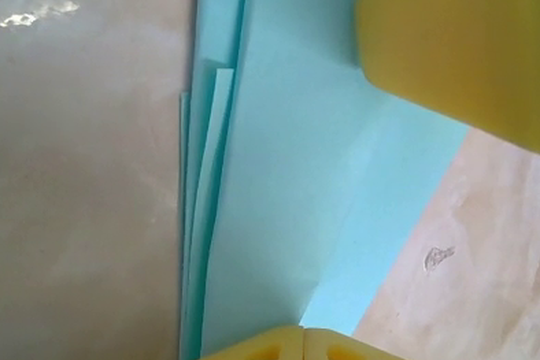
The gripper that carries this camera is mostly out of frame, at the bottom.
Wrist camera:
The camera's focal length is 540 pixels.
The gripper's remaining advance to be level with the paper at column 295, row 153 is 1.4 cm.
